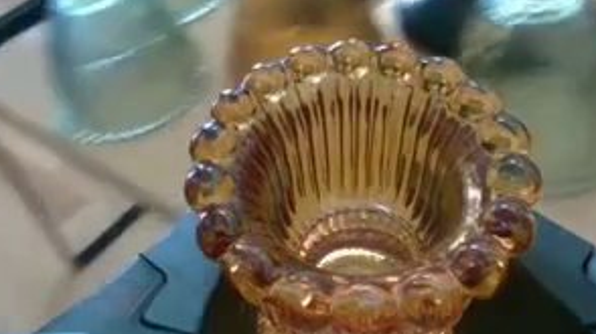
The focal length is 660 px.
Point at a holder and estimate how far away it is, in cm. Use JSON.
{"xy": [359, 209], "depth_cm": 9.7}
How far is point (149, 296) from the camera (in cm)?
6.4
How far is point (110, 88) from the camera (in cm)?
26.3
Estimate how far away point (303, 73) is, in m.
0.088
